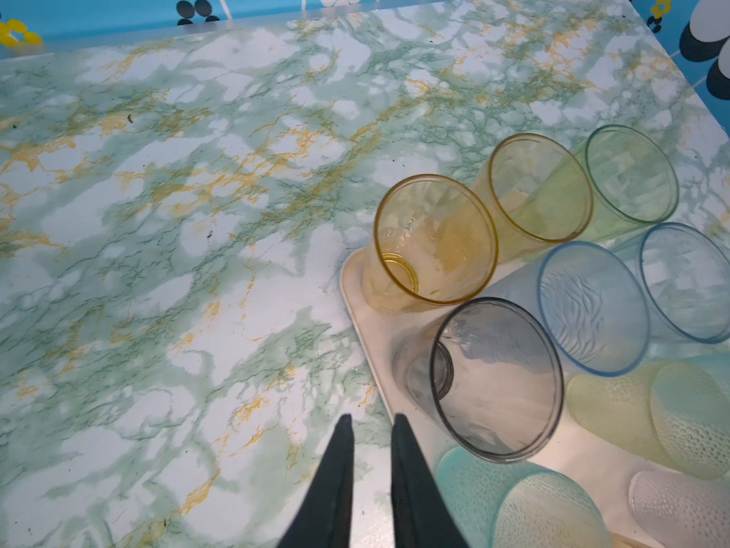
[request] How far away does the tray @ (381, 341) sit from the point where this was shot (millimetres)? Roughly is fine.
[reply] Approximately 314 mm.
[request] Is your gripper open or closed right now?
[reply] Slightly open
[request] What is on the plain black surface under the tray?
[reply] The surface isn't plain black; it has a marble pattern in white, green and gold, and the tray of cups sits on it.
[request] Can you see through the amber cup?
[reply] Yes, it's see-through.
